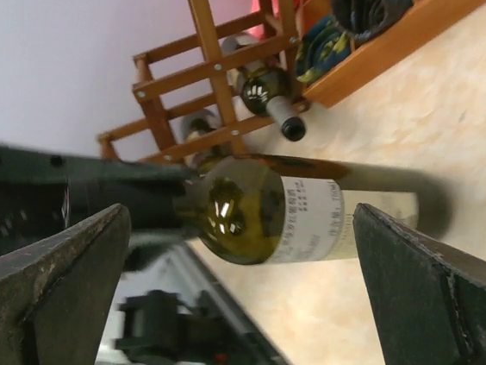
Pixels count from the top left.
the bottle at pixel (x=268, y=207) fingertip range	7.1 centimeters
